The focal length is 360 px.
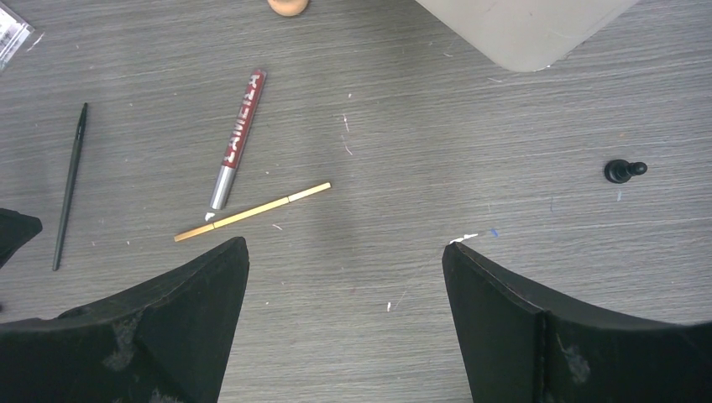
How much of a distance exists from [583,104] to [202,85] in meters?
0.347

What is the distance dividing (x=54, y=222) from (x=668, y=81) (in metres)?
0.579

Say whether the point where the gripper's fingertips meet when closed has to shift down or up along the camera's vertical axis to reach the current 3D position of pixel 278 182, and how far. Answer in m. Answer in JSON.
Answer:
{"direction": "up", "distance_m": 0.040}

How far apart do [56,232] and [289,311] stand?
0.237 m

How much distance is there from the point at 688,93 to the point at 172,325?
42.8 centimetres

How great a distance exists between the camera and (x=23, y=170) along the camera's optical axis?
1.138 ft

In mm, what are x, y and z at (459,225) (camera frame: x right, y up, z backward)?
(97, -17, -325)

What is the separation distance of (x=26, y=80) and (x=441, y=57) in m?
0.397

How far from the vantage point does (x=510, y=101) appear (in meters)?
0.324

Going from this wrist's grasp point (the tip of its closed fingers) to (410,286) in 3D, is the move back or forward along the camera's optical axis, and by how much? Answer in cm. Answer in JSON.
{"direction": "forward", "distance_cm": 17.7}

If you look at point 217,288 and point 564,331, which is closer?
point 564,331

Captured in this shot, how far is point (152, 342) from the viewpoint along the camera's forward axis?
0.078 m

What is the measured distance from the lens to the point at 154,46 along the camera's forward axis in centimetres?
34.2

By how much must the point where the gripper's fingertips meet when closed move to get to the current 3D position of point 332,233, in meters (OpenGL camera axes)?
(-0.014, -0.007, -0.181)

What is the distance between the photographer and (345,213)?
0.330 metres

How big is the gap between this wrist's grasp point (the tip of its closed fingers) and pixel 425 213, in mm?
190

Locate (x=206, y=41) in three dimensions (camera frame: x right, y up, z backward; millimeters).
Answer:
(-136, 155, -339)

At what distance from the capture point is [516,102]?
1.061ft

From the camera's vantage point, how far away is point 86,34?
0.345 meters

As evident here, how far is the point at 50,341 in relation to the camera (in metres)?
0.052

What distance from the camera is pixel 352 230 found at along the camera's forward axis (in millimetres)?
330

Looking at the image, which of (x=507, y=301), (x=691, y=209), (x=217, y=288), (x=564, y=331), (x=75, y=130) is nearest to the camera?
(x=564, y=331)

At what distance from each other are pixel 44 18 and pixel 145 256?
0.822 ft

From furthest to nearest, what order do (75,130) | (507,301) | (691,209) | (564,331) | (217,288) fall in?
(75,130)
(691,209)
(217,288)
(507,301)
(564,331)

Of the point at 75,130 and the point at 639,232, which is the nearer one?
the point at 639,232

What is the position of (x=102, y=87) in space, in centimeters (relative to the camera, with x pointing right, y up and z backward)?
(-23.8, 11.3, -34.4)

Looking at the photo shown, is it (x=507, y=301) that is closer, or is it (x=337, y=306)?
(x=507, y=301)
